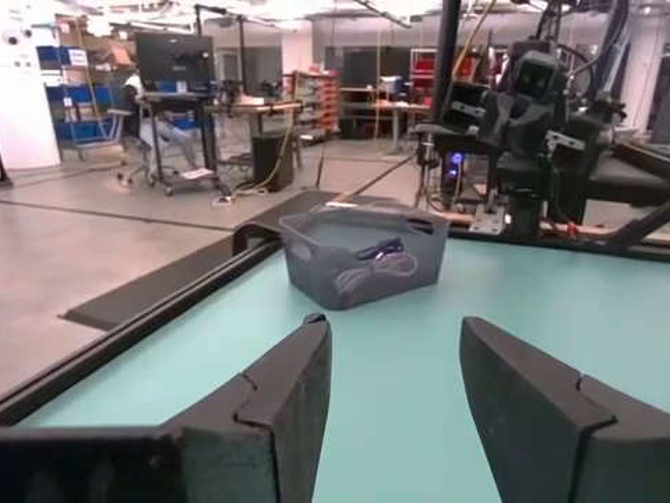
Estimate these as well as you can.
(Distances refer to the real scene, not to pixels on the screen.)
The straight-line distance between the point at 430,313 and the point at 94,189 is 437 cm.
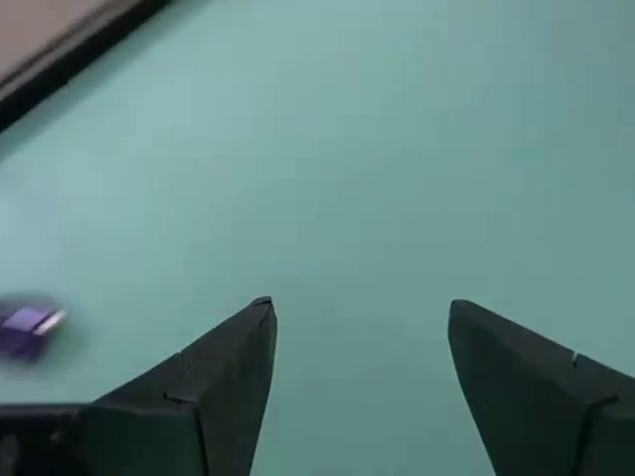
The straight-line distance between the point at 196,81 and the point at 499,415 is 26 cm.
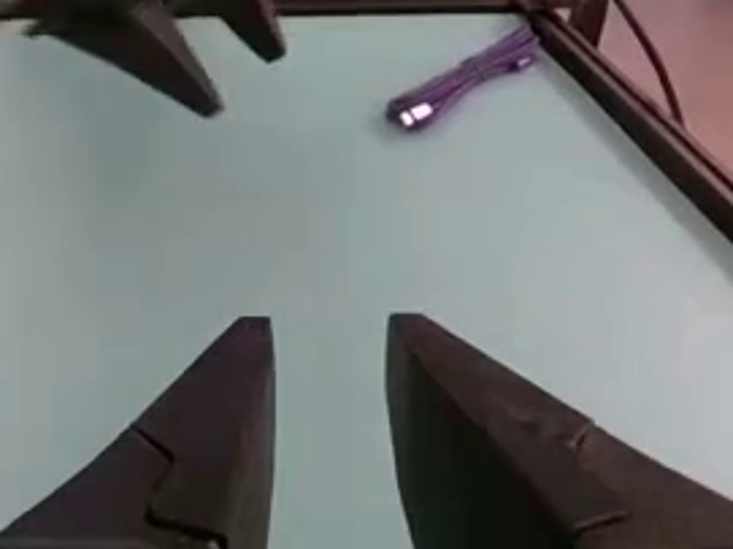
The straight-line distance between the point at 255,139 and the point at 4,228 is 16 cm.
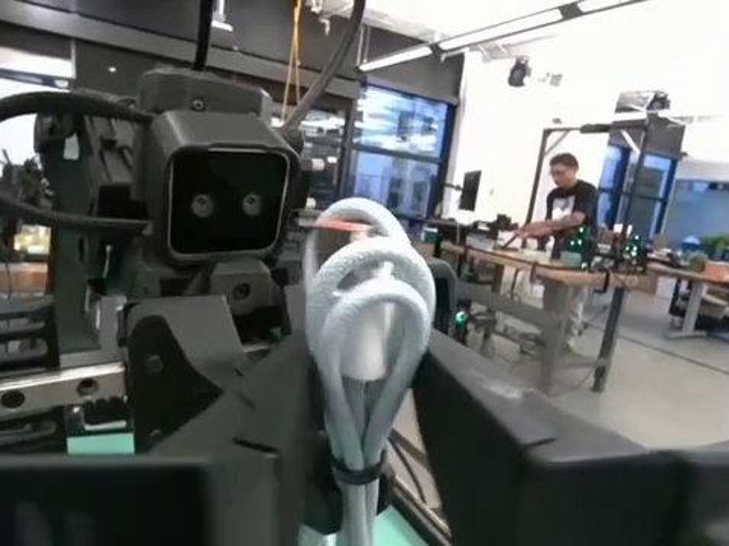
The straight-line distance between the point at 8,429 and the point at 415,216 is 582 cm.
